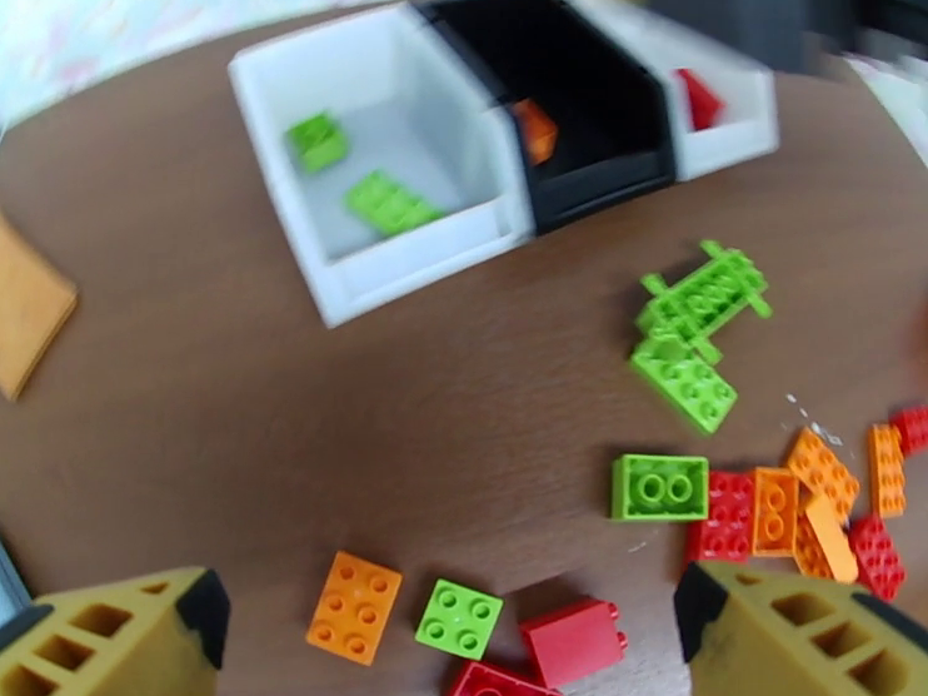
Which direction, left or right, would the small lime green lego at pixel [318, 138] travel in this view if relocated farther from the gripper on the same side?
a) right
b) left
=> b
Which sideways nudge to the small green brick at pixel [460, 616] is the risky one with the small lime green lego at pixel [318, 138] nearby, left or right from the camera's view?
a) left
b) right
=> a
Which of the small green brick at pixel [460, 616] or the small lime green lego at pixel [318, 138] could a straight wire from the camera reach using the shorter length?
a) the small green brick
b) the small lime green lego
=> a
